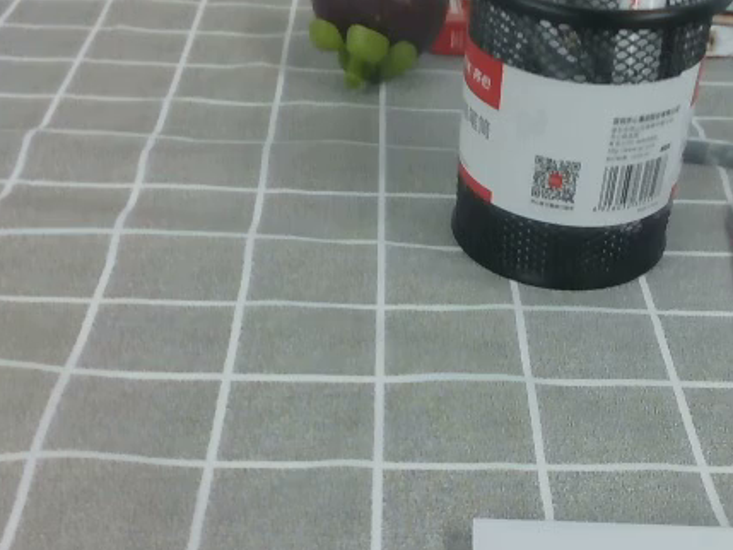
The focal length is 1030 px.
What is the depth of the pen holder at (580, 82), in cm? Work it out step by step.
Real size ≈ 7.5 cm
Edge pixels: (462, 122), (686, 132)
Size in pixels = √((686 − 462)² + (132 − 122)²) = 224 px
Depth = focal length × real size ÷ size in pixels = 1030 × 7.5 ÷ 224 = 34.5 cm
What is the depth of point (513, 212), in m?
0.36
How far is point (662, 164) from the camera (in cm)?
34.8
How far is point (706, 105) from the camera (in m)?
0.49
